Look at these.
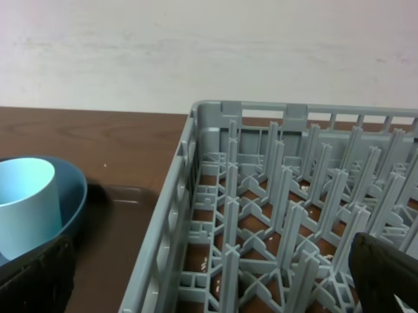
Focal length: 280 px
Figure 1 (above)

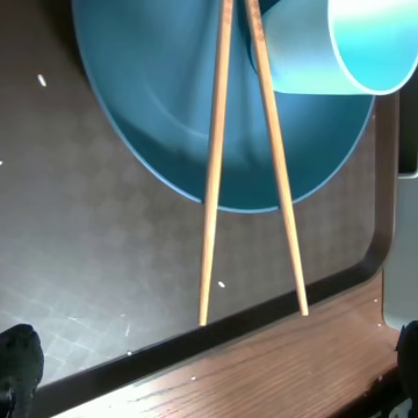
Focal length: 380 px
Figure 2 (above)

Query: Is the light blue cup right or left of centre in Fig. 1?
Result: left
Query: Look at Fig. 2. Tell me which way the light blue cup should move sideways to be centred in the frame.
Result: left
